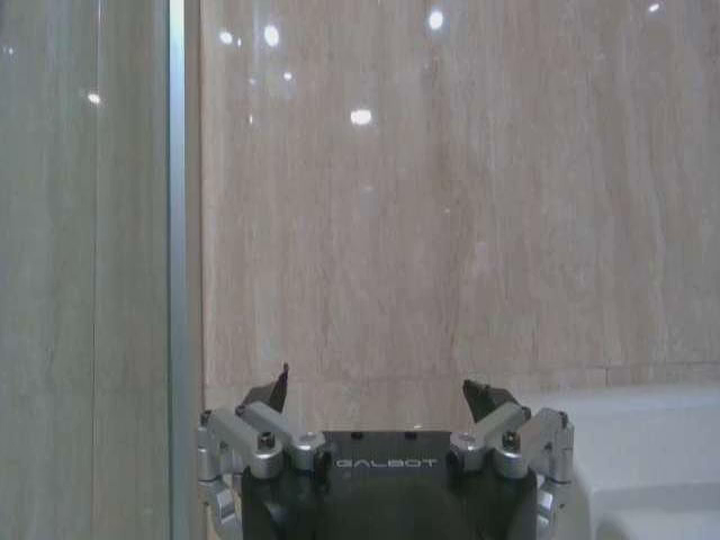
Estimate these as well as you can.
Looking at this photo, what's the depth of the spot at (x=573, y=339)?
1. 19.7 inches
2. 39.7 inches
1.
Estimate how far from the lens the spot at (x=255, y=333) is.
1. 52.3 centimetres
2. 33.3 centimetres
1.
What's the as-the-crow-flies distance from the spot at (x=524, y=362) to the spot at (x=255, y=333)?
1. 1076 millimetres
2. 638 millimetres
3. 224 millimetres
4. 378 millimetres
4.
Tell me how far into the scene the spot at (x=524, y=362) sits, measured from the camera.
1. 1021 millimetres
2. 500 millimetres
2.
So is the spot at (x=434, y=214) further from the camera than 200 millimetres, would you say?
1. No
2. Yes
2.
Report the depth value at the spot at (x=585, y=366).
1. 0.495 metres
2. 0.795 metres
1.
